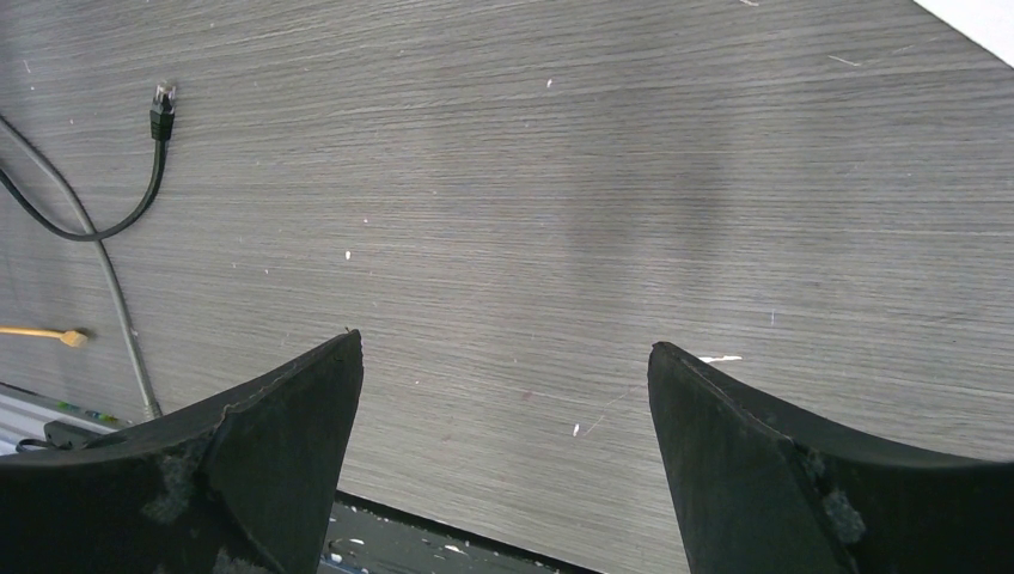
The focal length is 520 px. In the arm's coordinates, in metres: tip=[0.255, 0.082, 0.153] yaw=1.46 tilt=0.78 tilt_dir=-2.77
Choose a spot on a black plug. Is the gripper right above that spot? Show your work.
Black plug: at (163, 104)
Where the gripper would land: (617, 271)
Offset right in the picture ≈ -0.338 m
Offset up in the picture ≈ 0.101 m
Picture right, in the arm's axes = (cos(yaw), sin(yaw)) = (cos(1.46), sin(1.46)) = (0.111, 0.994)
Picture up, in the arm's axes = (-sin(yaw), cos(yaw)) = (-0.994, 0.111)
Move = offset right × picture right + offset up × picture up = -0.338 × (0.111, 0.994) + 0.101 × (-0.994, 0.111) = (-0.138, -0.325) m
New position = tip + move = (0.255, 0.082) + (-0.138, -0.325) = (0.117, -0.243) m
Distance to move = √((-0.138)² + (-0.325)²) = 0.353 m
Lined up (within 0.02 m)? 0.353 ≥ 0.02, so no
